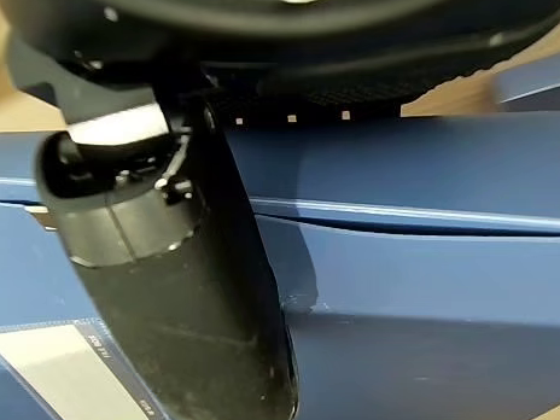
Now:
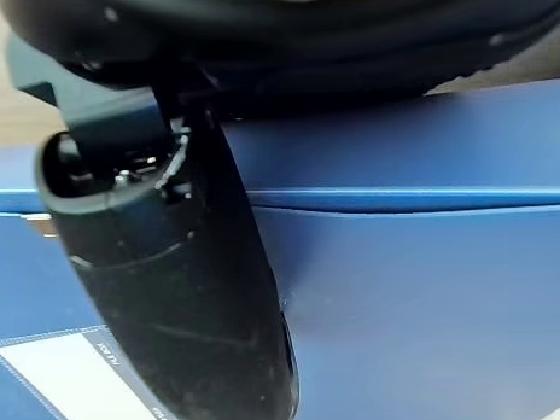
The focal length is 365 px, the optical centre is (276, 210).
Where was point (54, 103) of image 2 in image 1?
on the gripper
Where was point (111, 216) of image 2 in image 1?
on the gripper
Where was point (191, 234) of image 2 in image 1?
on the gripper
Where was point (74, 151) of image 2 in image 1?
on the gripper
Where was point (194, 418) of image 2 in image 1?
on the gripper
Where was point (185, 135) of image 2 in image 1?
on the gripper
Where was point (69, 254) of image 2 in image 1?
on the gripper
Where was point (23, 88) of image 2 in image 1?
on the gripper
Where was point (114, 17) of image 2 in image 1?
on the gripper
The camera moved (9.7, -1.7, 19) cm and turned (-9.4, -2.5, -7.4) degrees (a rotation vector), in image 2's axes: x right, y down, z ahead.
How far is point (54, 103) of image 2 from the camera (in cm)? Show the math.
In image 1: it moves with the camera, so can't triangulate
Estimated depth ≈ 6.1 cm
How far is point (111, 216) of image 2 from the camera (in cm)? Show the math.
In image 1: it moves with the camera, so can't triangulate
Estimated depth ≈ 5.1 cm
